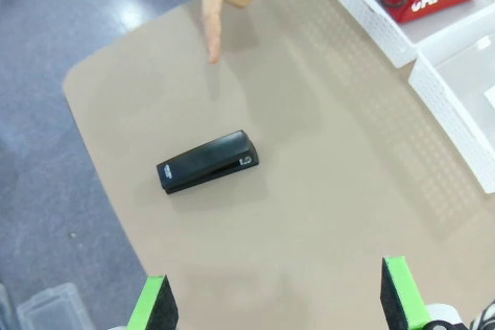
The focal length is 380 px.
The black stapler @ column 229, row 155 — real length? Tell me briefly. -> At full length, the black stapler @ column 229, row 155 measures close to 114mm.
